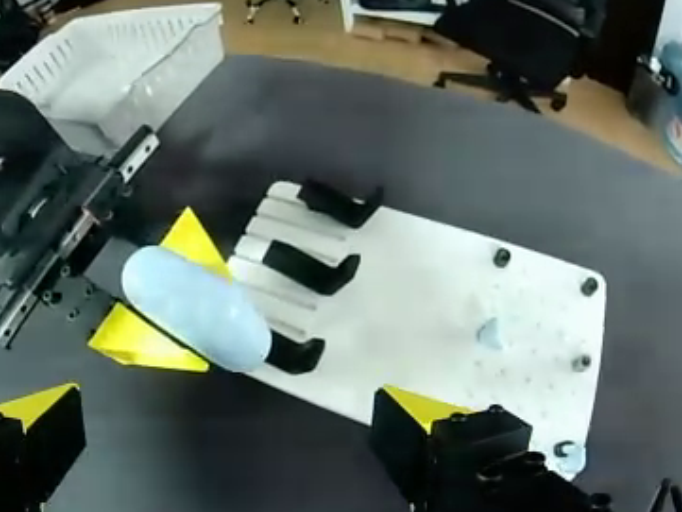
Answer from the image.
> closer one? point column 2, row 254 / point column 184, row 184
Point column 2, row 254
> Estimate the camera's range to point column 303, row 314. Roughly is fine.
28 centimeters
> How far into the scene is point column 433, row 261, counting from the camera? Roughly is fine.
29 centimeters
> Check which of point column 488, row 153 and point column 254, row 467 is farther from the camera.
Point column 488, row 153
